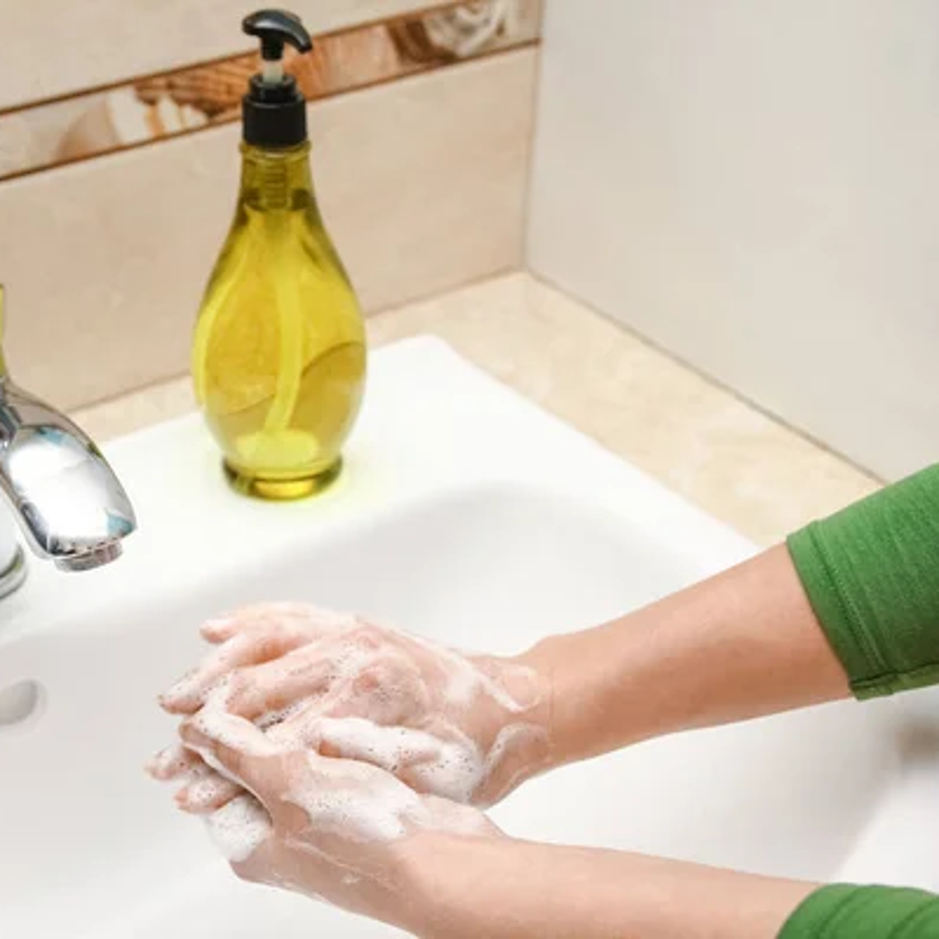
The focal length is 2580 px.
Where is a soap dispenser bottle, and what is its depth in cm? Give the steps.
Pixel: (280, 301)
Edges: (275, 10), (285, 498)
Span in the image = √((285 - 275)² + (498 - 10)²) = 488 px
Actual span ≈ 20.7 cm
Distance from the camera = focal length · actual span / span in the image = 2580 · 20.7 / 488 = 109.4 cm
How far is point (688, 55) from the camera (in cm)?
119.1
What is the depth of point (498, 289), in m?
1.33
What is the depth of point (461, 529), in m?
1.16
